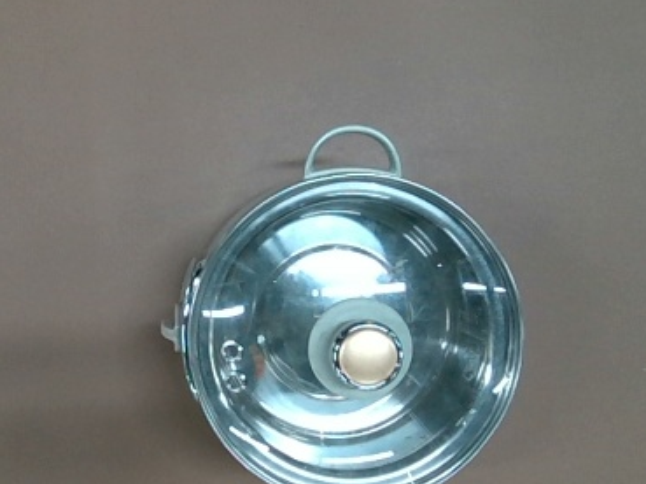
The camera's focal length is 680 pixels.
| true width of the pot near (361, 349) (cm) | 24.2 |
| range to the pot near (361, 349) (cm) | 43.5 |
